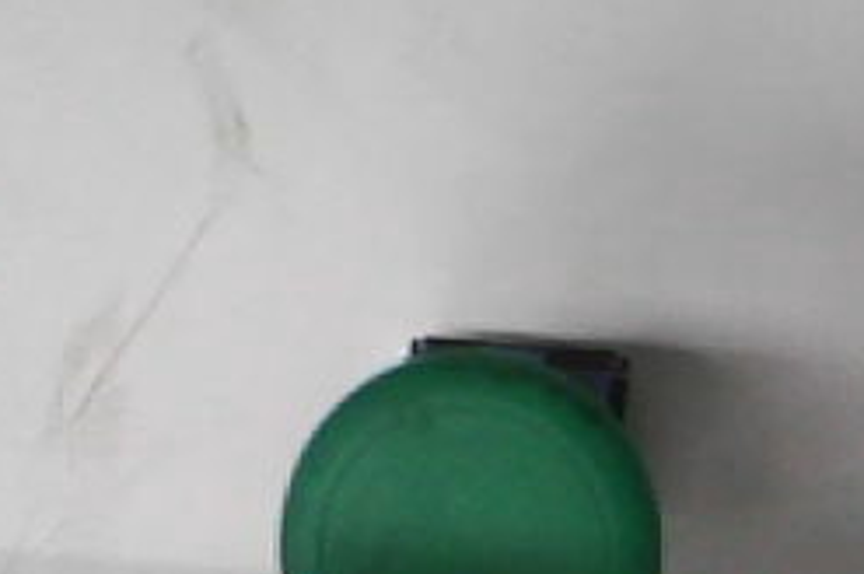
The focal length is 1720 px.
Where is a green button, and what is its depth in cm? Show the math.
Location: (466, 540)
Endpoints: (281, 546), (659, 546)
Size in the image = 659 - 281 = 378 px
Real size ≈ 3.8 cm
Distance = focal length * real size / size in the image = 1720 * 3.8 / 378 = 17.3 cm
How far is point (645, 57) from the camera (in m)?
0.246
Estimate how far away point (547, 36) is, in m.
0.247
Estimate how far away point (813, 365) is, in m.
0.244
